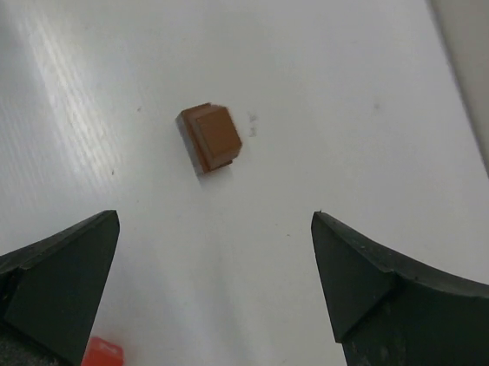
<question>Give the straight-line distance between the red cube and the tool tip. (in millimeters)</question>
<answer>189 mm</answer>
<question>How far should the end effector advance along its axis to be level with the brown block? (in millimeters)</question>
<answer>123 mm</answer>
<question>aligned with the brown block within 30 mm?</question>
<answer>no</answer>
